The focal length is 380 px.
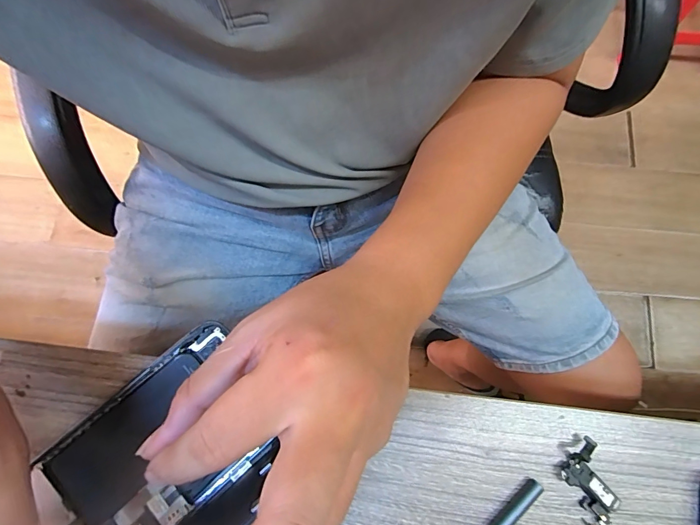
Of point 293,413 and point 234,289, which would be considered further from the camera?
point 234,289

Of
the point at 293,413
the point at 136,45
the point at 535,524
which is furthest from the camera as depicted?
the point at 136,45

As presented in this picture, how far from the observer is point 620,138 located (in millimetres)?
1073

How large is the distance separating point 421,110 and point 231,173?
0.532 ft

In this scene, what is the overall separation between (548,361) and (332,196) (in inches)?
11.70

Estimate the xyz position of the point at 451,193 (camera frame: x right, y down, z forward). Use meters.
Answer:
(0.066, -0.043, 0.246)

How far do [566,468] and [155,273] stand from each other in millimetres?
395

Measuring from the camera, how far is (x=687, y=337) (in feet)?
2.855

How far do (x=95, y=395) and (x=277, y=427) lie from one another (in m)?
0.144

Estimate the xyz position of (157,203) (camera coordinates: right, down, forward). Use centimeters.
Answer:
(-20.1, -6.0, 42.1)

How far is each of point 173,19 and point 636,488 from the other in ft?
1.212

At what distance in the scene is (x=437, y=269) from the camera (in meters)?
0.230

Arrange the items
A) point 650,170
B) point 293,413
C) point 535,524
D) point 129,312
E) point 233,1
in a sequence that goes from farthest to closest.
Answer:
point 650,170 → point 129,312 → point 233,1 → point 535,524 → point 293,413

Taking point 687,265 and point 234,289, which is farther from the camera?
point 687,265

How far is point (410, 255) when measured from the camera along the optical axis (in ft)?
0.724

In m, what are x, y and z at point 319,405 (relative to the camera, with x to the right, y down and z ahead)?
(-0.011, 0.055, 0.142)

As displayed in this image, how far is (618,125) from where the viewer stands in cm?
108.8

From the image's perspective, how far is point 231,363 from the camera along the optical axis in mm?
179

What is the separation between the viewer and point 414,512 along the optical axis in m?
0.197

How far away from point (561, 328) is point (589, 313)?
0.128 ft

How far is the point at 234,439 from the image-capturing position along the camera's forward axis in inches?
5.61

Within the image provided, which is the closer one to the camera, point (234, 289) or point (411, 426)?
point (411, 426)

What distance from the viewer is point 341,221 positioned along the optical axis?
0.405m
